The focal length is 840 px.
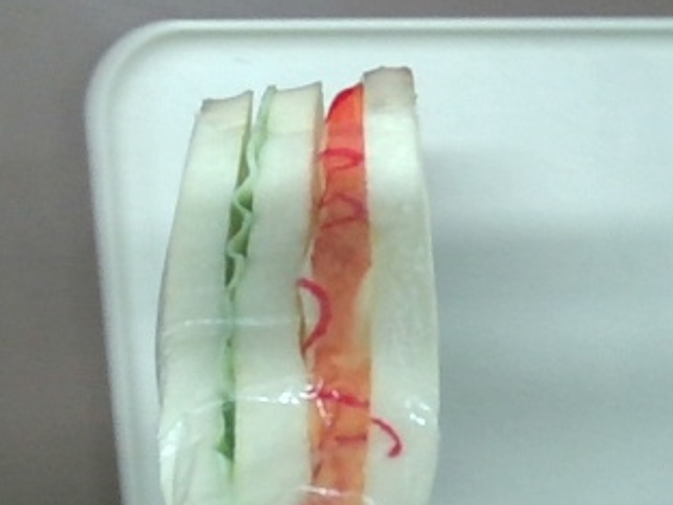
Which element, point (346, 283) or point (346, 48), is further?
point (346, 48)

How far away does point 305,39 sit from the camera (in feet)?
1.003

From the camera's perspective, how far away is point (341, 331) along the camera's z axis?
14.7 centimetres

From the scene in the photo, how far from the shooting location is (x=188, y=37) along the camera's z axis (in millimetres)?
304

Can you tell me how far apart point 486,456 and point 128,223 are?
169mm

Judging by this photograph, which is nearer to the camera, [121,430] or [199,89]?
[199,89]

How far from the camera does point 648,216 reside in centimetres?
32.0

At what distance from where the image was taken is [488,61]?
309 millimetres

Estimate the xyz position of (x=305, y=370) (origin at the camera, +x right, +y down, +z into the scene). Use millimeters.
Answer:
(-5, 20, 143)

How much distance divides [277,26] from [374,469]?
0.674ft

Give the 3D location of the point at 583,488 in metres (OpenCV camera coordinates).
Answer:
(0.104, 0.099, 0.341)

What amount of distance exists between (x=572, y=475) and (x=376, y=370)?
0.229 meters

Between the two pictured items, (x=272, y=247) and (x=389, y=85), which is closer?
(x=272, y=247)

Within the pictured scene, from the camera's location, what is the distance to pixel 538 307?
1.068 ft

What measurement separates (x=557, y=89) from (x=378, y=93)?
14.9 centimetres

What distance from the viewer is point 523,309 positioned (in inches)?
12.82

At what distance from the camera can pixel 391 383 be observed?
142mm

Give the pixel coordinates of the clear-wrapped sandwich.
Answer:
[300, 411]
